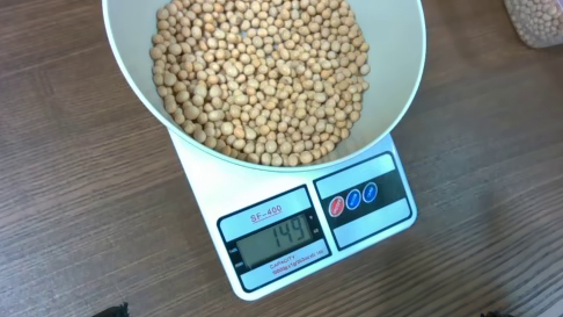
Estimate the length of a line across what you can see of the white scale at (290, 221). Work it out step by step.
Actual size ≈ 15.1 cm
Edge pixels: (204, 219), (393, 144)
Apparent size = √((393 - 204)² + (219 - 144)²) = 203 px
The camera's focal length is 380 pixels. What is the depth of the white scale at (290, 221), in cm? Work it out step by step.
Distance from the camera = focal length · actual size / apparent size = 380 · 15.1 / 203 = 28.3 cm
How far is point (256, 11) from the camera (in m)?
0.249
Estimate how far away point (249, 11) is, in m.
0.248
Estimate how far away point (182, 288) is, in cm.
26.1
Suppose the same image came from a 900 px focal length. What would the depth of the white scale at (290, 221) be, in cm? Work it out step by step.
Distance from the camera = focal length · actual size / apparent size = 900 · 15.1 / 203 = 66.9 cm
